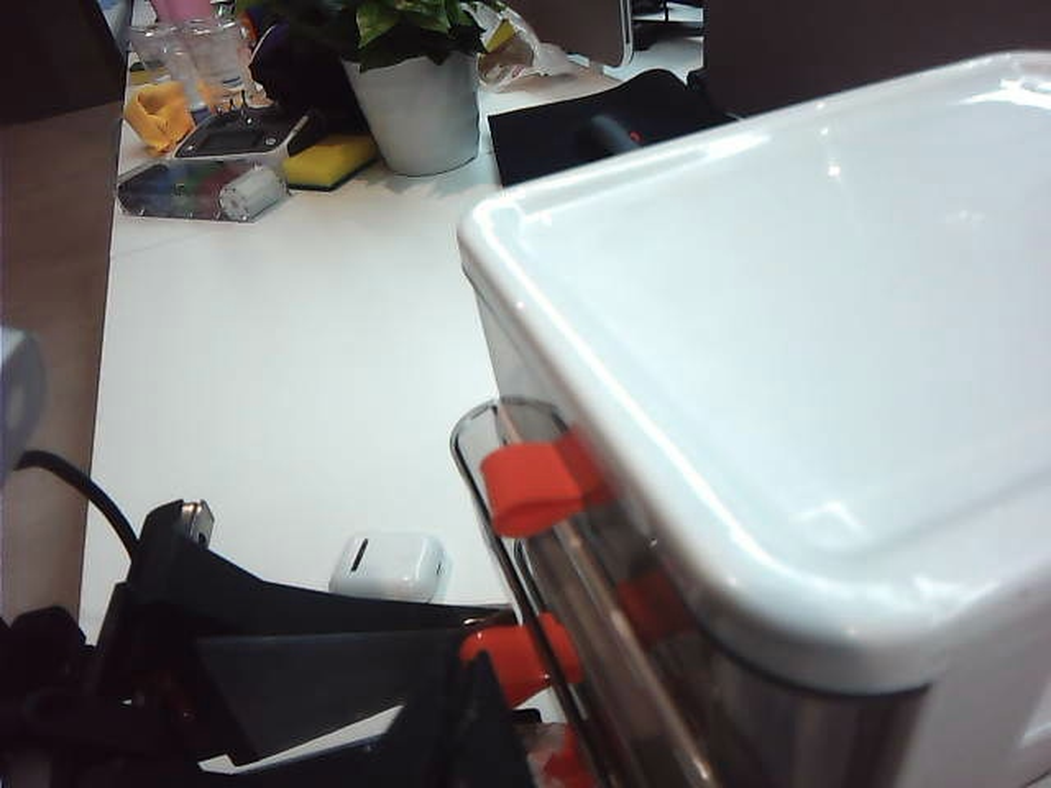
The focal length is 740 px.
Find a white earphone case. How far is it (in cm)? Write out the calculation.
Location: (390, 563)
Endpoints: (335, 567), (445, 567)
Size in the image = 445 - 335 = 110 px
Physical size: about 5.7 cm
Depth = focal length * physical size / size in the image = 740 * 5.7 / 110 = 38.3 cm
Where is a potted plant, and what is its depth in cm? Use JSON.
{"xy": [424, 105], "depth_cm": 76.8}
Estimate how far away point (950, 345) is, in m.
0.108
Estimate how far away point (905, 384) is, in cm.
10.3
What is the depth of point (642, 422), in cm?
10.4
